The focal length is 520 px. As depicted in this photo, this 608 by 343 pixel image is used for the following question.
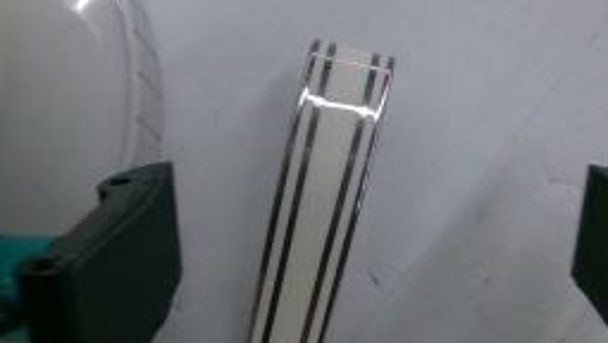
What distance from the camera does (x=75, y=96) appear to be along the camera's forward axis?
0.357 ft

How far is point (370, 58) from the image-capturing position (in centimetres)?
10.8

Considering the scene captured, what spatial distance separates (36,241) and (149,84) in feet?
0.171

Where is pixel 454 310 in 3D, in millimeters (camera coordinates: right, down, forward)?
(33, 31, 113)

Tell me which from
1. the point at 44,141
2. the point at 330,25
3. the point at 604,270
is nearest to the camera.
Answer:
the point at 604,270

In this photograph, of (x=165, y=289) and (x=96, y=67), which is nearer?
(x=165, y=289)

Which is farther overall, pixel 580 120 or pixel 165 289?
pixel 580 120

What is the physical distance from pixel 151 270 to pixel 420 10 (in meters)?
0.090

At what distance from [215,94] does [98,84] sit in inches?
1.03

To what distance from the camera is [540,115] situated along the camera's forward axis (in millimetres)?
123

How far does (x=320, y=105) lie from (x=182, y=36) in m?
0.044

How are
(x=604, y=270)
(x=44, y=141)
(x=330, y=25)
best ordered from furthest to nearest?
(x=330, y=25), (x=44, y=141), (x=604, y=270)

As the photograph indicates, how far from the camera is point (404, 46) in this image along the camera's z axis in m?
0.127

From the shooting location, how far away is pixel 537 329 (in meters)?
0.112

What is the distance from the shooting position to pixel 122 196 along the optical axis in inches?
3.22

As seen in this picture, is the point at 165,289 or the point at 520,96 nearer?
the point at 165,289

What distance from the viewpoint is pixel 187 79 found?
4.91 inches

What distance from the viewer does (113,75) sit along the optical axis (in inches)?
4.36

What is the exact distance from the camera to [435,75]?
0.410 ft

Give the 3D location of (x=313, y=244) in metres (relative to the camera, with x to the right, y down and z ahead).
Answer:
(0.002, 0.015, 0.105)

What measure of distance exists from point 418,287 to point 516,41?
66 mm

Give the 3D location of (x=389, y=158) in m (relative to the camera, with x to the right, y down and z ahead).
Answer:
(0.020, -0.003, 0.120)
